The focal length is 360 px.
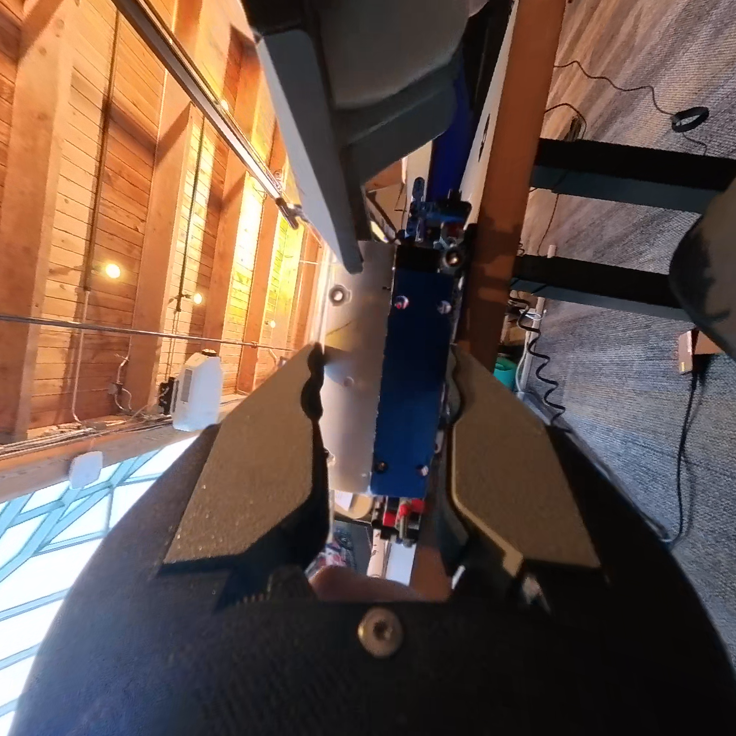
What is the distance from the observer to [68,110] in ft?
8.497

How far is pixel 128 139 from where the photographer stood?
3.393m

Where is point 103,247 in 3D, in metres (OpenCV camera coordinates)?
(-2.279, -1.034, 3.304)

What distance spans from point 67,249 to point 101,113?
114.1 cm

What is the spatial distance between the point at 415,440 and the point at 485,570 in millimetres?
77

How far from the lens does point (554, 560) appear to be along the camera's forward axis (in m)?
0.060

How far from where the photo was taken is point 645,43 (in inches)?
53.93

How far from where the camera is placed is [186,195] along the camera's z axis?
4.240 m

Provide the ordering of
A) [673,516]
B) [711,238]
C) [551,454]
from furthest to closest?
[673,516] → [711,238] → [551,454]

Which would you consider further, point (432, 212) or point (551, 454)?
point (432, 212)

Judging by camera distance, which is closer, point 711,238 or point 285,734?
point 285,734

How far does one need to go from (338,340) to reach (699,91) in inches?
60.03

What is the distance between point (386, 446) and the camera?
0.141m

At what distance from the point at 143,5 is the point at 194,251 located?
2.186 metres

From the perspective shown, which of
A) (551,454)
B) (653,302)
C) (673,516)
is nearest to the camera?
(551,454)

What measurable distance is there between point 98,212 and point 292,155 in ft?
13.142

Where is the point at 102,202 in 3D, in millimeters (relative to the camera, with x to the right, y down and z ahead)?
(-2226, -1383, 3226)

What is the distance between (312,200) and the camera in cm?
12.2

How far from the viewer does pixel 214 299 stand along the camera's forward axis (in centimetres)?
501.5

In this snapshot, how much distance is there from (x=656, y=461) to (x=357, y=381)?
1.135 m

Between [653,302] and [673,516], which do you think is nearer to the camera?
[653,302]

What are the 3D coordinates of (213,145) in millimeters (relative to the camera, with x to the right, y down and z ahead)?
(-1855, -2692, 4616)

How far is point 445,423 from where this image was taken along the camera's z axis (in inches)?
6.46
